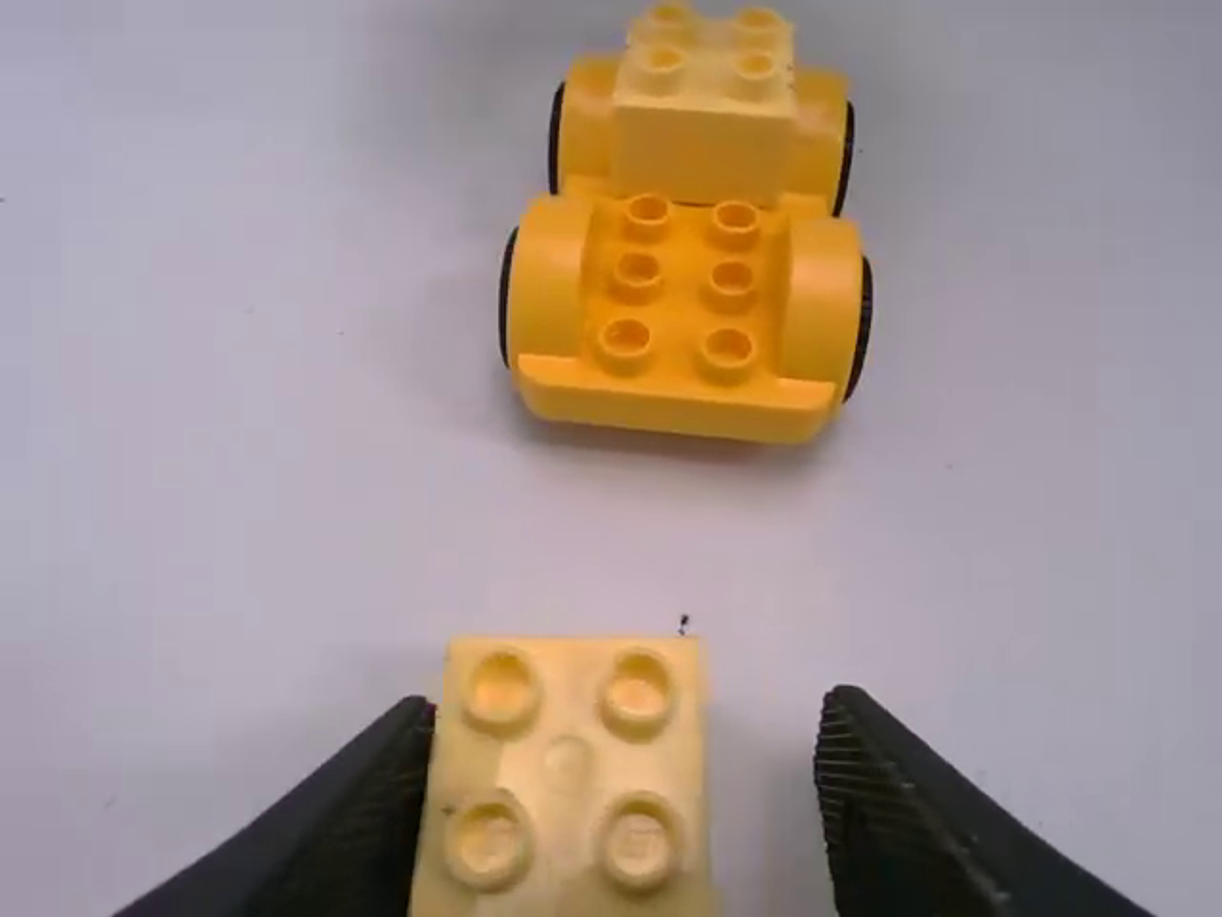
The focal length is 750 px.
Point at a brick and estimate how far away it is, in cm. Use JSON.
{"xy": [566, 784], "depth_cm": 8.4}
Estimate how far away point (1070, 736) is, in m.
0.108
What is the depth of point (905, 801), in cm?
6.9
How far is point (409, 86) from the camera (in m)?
0.203
